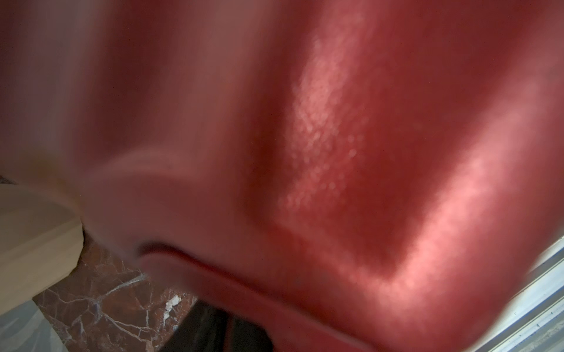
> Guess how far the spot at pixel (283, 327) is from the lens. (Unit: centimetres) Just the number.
6.5
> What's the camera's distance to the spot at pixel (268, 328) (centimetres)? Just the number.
6.4
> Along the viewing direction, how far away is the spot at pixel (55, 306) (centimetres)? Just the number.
35.5
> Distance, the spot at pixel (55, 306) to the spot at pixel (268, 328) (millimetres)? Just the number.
527
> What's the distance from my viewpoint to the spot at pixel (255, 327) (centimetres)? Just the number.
6.1
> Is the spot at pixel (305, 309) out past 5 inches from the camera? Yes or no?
no
